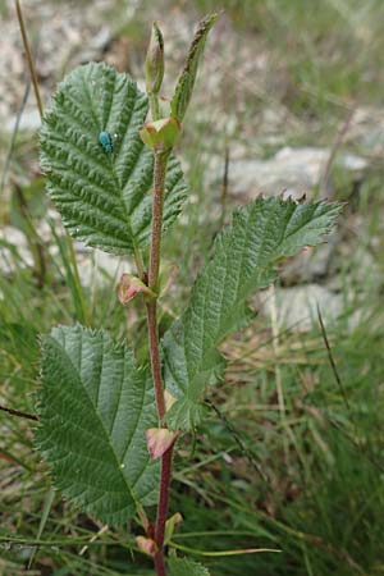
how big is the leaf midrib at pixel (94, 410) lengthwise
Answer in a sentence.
It comes to about 4.8 cm.
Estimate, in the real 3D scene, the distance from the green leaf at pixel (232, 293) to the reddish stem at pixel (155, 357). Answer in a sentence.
My estimate is 2.4 cm.
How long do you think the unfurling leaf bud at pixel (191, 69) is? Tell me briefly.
around 2.3 cm
